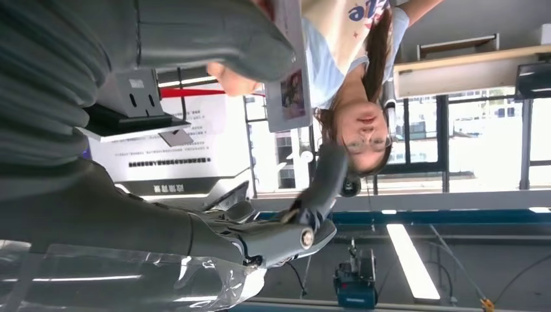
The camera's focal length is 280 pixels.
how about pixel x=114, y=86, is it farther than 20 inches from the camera yes
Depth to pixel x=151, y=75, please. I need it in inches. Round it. 43 inches
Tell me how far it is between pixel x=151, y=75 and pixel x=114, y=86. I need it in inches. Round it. 7 inches
